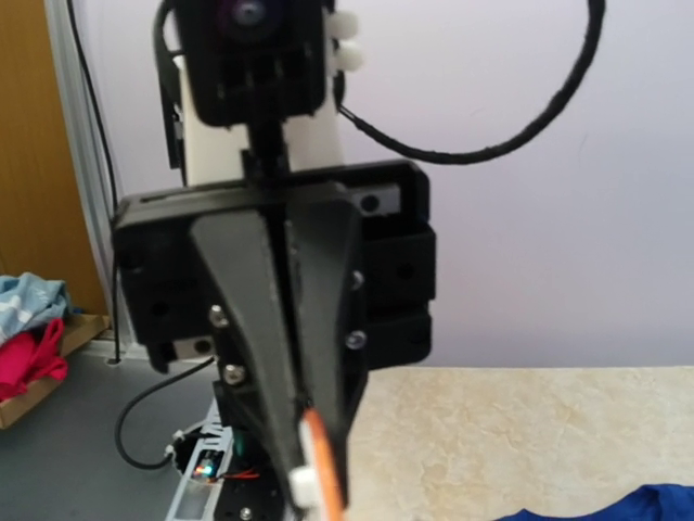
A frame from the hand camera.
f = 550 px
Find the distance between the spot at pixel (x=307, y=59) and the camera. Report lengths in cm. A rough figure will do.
It's about 13 centimeters away.

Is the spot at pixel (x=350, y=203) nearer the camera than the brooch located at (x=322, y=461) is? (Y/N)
N

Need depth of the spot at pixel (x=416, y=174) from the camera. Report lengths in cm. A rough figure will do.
Roughly 18 centimeters.

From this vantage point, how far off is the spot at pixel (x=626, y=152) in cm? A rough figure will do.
It's roughly 62 centimeters from the lens.

